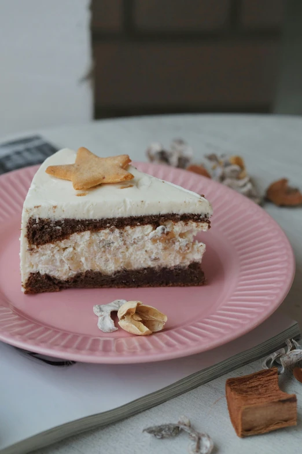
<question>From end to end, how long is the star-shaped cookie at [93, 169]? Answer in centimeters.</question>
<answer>4.9</answer>
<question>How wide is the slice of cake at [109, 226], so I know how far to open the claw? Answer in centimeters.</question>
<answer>7.5</answer>
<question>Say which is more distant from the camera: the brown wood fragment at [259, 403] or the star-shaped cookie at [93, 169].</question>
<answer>star-shaped cookie</answer>
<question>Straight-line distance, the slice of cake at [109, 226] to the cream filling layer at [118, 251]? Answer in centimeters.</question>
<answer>1.8</answer>
